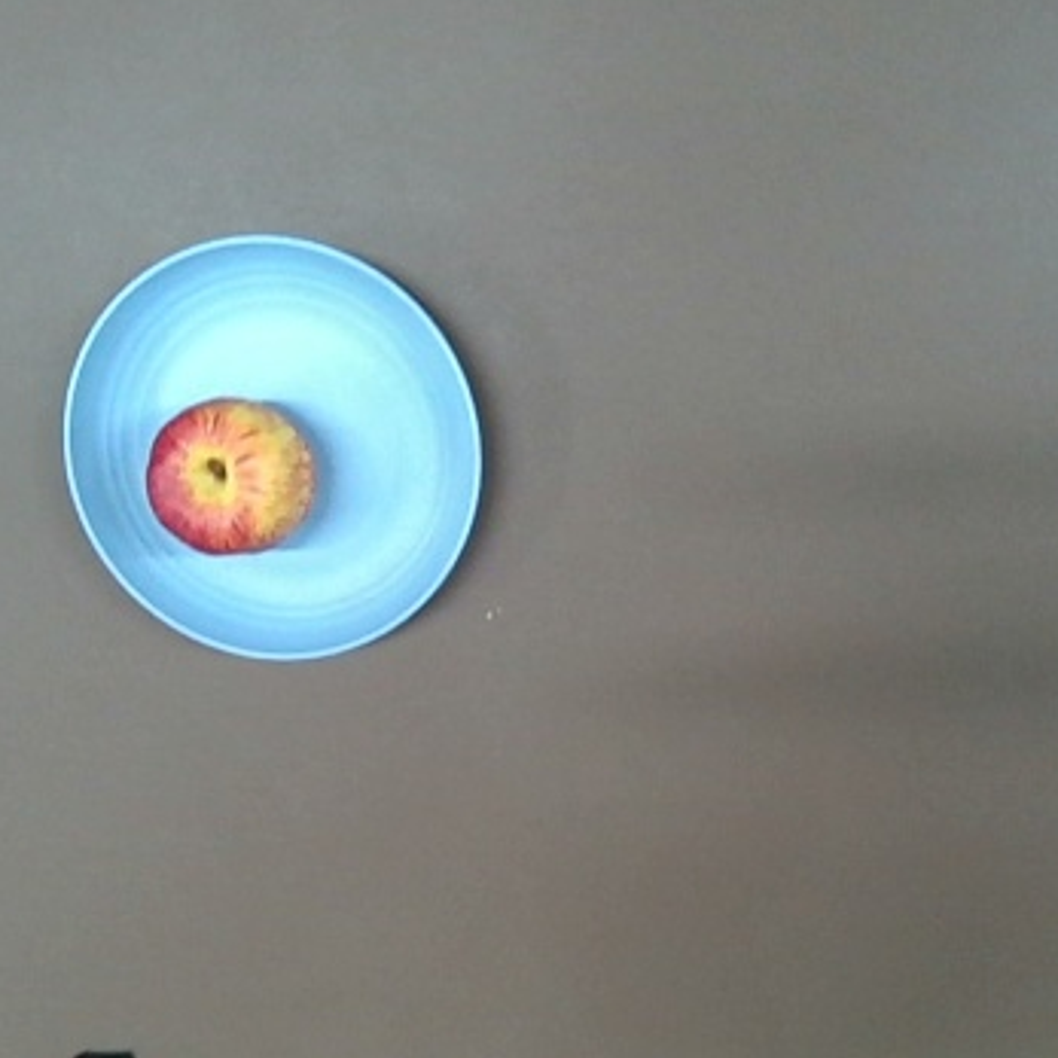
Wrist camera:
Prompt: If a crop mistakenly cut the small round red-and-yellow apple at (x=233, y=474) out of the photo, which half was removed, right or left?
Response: Left.

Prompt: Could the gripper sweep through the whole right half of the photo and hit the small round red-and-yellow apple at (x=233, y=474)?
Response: No.

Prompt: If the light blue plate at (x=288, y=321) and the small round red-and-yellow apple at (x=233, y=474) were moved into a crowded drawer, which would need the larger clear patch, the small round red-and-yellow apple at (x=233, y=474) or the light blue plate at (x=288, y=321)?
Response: The light blue plate.

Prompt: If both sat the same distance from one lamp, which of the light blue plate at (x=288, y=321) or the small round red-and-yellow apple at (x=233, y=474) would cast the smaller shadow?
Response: The small round red-and-yellow apple.

